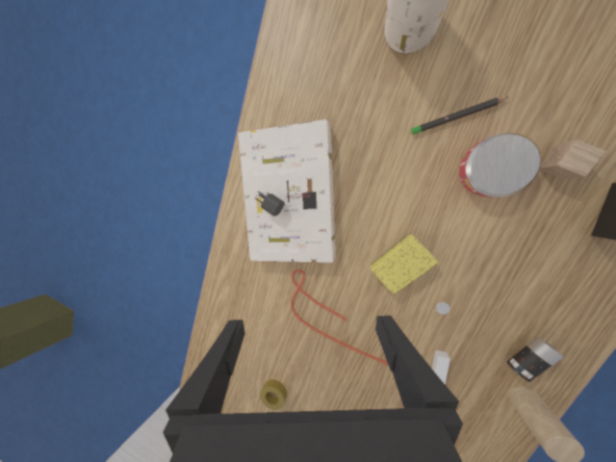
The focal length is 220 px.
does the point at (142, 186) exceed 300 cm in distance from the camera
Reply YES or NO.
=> NO
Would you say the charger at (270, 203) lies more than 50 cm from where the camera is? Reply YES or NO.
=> NO
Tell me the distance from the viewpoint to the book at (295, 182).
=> approximately 37.5 cm
